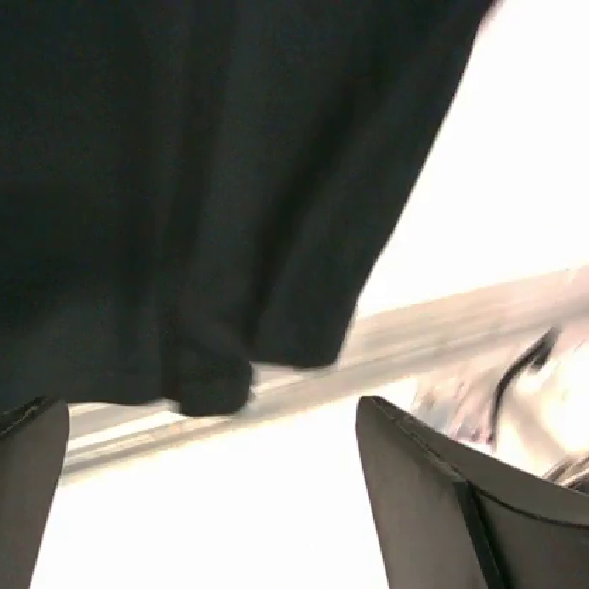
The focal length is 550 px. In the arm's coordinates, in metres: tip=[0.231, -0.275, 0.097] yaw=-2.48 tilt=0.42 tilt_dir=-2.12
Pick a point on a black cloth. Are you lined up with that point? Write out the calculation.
Black cloth: pixel (121, 200)
Where the gripper would land: (123, 244)
Offset right in the image ≈ 0.002 m
Offset up in the image ≈ 0.019 m
Image right, in the arm's axes = (cos(yaw), sin(yaw)) = (cos(-2.48), sin(-2.48)) = (-0.789, -0.614)
Image up, in the arm's axes = (-sin(yaw), cos(yaw)) = (0.614, -0.789)
Move = offset right × image right + offset up × image up = 0.002 × (-0.789, -0.614) + 0.019 × (0.614, -0.789) = (0.010, -0.016) m
Goal = tip + move = (0.231, -0.275) + (0.010, -0.016) = (0.241, -0.291) m
Length of the move = √(0.010² + (-0.016)²) = 0.019 m
Lined up (within 0.02 m)? 0.019 < 0.02, so yes
